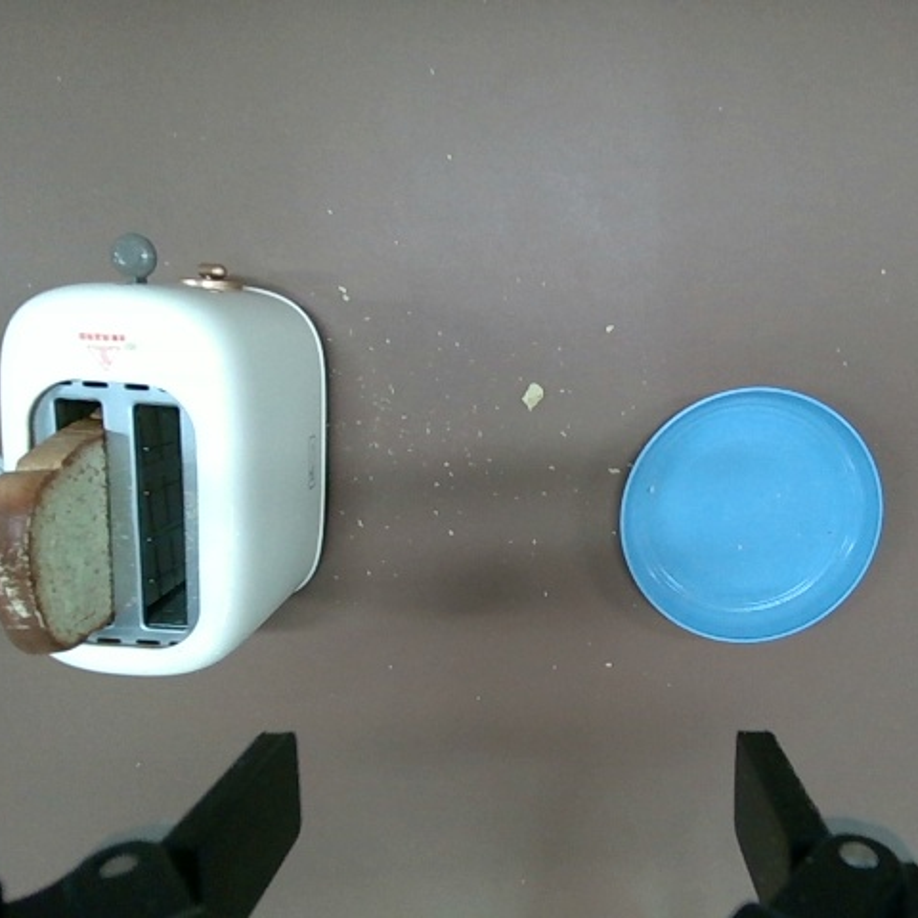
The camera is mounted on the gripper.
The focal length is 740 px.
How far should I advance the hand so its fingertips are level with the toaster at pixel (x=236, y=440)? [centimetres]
24.5 centimetres.
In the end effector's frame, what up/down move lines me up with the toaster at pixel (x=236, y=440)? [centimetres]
Up 5.5 centimetres.
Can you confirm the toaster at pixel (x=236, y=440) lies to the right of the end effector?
No.
